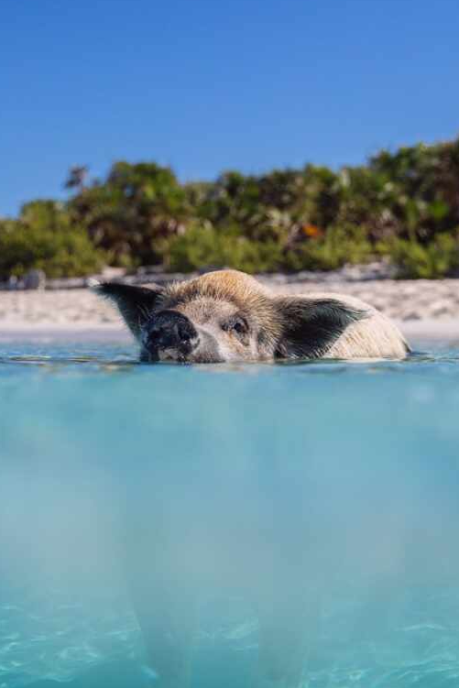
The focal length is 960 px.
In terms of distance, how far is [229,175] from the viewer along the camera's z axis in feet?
170

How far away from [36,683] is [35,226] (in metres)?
38.2

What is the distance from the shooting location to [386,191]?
4855cm

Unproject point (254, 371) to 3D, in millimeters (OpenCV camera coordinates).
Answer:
(160, 177, 6206)

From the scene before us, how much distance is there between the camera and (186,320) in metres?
5.71

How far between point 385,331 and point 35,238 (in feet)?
109

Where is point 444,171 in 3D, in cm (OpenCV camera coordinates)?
(1092, -872, 4902)

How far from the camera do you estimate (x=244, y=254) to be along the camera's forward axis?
102ft

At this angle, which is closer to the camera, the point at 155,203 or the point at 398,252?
the point at 398,252

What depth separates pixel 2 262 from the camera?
41.1 meters

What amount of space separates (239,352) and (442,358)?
233cm

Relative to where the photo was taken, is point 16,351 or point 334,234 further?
point 334,234

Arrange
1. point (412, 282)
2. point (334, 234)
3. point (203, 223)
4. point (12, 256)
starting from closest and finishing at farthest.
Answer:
point (412, 282) → point (334, 234) → point (12, 256) → point (203, 223)

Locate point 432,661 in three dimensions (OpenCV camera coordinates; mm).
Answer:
(1446, 2258, 6672)

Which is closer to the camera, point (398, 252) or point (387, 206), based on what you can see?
point (398, 252)

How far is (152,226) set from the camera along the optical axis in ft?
162

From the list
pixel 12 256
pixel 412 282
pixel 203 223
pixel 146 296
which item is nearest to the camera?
pixel 146 296

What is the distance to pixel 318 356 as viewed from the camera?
6.61 meters

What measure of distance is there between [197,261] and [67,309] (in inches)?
621

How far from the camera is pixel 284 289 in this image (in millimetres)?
23710

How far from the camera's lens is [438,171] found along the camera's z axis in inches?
1943

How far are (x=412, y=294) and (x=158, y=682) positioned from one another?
13.2 m

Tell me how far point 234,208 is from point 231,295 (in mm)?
43577
